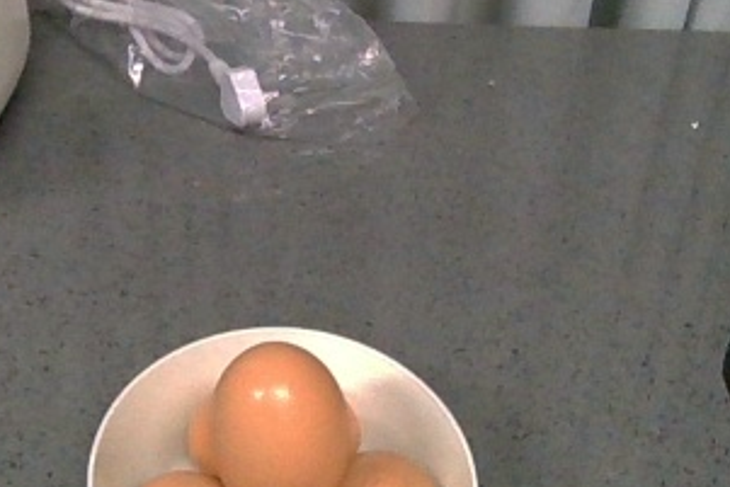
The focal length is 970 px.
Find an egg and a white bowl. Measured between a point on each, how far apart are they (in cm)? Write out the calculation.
Egg: pixel (282, 425), depth ≈ 27.5 cm
White bowl: pixel (398, 384), depth ≈ 32.7 cm
Gap in the image plane ≈ 4.2 cm
Depth gap = 32.7 - 27.5 = 5.2 cm
Straight-line distance = √(gap in the image plane² + depth gap²) = √(4.2² + 5.2²) = 6.7 cm
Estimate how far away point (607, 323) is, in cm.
41.7
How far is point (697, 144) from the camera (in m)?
0.55
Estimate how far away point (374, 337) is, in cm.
40.7
